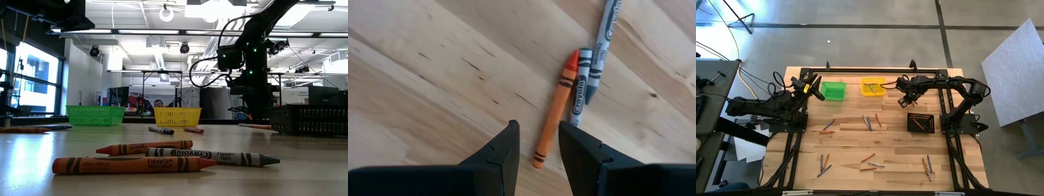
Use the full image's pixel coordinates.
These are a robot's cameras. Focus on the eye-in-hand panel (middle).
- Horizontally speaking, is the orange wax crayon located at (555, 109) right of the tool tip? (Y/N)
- Y
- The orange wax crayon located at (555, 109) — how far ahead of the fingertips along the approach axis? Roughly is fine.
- 1 in
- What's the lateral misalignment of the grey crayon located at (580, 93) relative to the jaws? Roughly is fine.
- Right by 1 in
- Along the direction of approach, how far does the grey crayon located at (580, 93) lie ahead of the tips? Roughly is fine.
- 1 in
